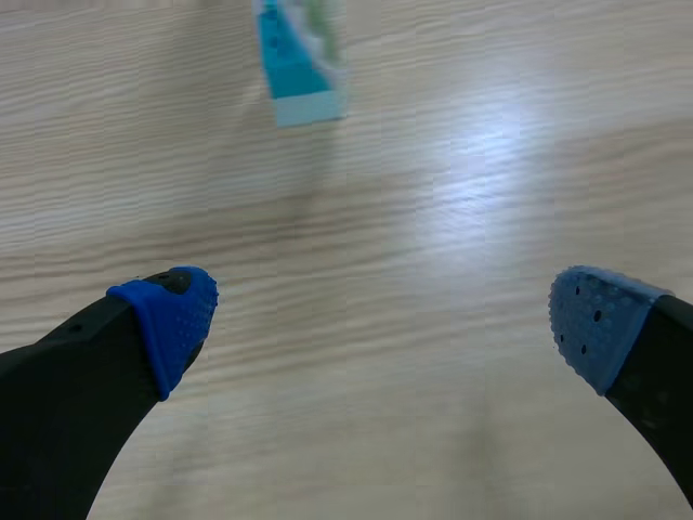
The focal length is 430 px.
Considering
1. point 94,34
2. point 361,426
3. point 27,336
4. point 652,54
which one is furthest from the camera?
point 94,34

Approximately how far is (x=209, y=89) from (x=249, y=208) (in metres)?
0.075

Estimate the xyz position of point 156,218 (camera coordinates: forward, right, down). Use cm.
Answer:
(19.9, -9.1, -2.3)

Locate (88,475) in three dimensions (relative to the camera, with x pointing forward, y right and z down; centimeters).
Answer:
(7.4, -4.6, 3.6)

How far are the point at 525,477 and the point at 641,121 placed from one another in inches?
6.64

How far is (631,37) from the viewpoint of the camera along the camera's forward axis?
0.702 feet

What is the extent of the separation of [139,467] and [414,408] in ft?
0.359

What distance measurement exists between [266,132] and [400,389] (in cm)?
13.6

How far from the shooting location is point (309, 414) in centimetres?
16.7

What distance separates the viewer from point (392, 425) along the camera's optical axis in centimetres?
16.3

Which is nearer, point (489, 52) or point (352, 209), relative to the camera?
point (352, 209)

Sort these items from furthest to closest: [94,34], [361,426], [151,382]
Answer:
[94,34]
[361,426]
[151,382]

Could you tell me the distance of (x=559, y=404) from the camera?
162 millimetres

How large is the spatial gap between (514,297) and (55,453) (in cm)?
15.9

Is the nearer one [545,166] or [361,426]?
[361,426]

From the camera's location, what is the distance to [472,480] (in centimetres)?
15.5

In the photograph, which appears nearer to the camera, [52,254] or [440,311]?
[440,311]

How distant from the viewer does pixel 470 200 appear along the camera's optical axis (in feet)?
0.627

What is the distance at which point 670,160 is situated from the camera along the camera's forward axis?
0.191 meters

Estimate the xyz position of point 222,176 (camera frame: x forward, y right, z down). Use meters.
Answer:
(0.204, -0.061, -0.044)

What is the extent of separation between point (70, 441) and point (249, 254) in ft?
0.412

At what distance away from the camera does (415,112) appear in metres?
0.208

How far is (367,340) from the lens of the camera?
6.86 inches
